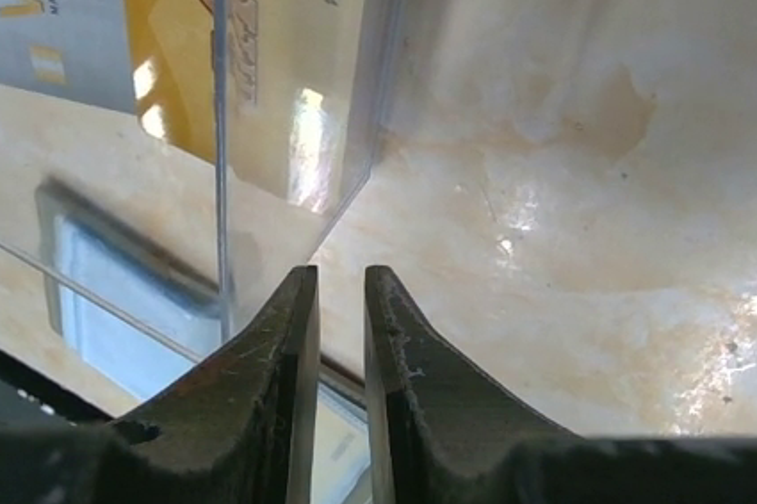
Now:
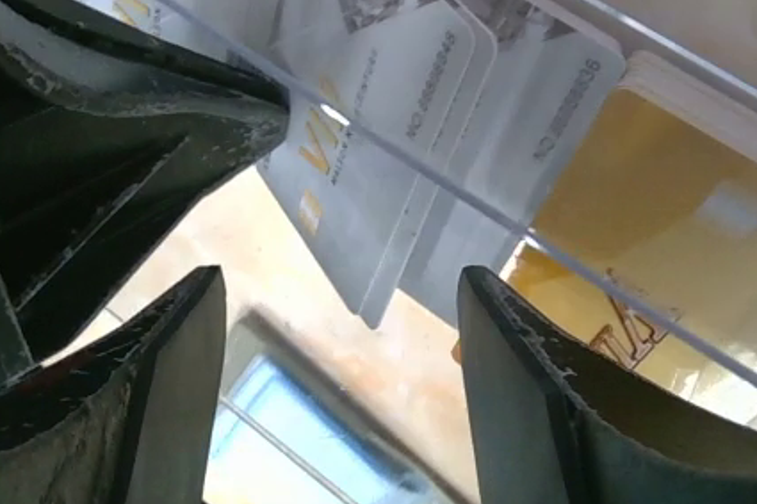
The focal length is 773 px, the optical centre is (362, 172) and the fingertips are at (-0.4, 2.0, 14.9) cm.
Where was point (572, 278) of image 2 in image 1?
out of view
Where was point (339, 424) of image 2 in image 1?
[139, 266]
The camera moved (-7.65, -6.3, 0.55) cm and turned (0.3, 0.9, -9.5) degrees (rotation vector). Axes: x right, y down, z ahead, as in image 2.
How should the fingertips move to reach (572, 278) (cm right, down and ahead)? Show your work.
Same point in image 1: out of view, so can't triangulate
Depth by eye ≈ 15.1 cm
Right of the camera = (x − centre x) × depth / focal length = (572 − 362) × 15.1 / 773 = 4.1 cm
Down from the camera = (y − centre y) × depth / focal length = (278 − 172) × 15.1 / 773 = 2.1 cm
From the fingertips = (right, down, depth) − fingertips = (4.1, 2.1, 15.1) − (-0.4, 2.0, 14.9) = (4.5, 0.1, 0.2) cm
If I closed now, would that point be between the fingertips? maybe
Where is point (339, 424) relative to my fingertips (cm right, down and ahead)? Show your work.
Same point in image 1: (139, 266)
Lens distortion: small
With the camera's turn undone = (139, 266) rotated by (-0.3, -0.9, 9.5) degrees = (113, 231)
Shift in x = 113 − 339 = -226 px
Pixels from centre = 113 − 362 = -249 px
Depth = (focal length × move right − pixels from centre × move ahead) / shift = (773 × (-7.65) − (-249) × 0.55) / (-226) = (-5913.45 − (-136.95)) / (-226) = -5776.5 / (-226) = 25.6 cm
Right of the camera = (x − centre x) × depth / focal length = (339 − 362) × 25.6 / 773 = -0.8 cm
Down from the camera = (y − centre y) × depth / focal length = (424 − 172) × 25.6 / 773 = 8.3 cm
From the fingertips = (right, down, depth) − fingertips = (-0.8, 8.3, 25.6) − (-0.4, 2.0, 14.9) = (-0.4, 6.3, 10.7) cm
If I closed now, would that point be between the fingertips? no
